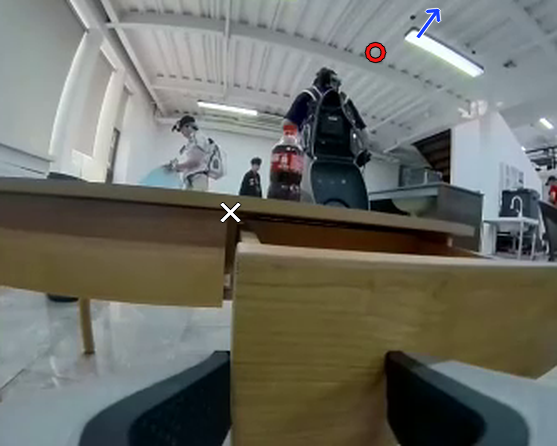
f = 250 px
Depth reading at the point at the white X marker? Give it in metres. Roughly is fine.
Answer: About 0.3 m.
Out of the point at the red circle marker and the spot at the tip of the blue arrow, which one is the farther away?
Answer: The point at the red circle marker.
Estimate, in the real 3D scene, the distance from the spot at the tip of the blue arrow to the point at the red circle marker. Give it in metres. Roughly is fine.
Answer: About 1.1 m.
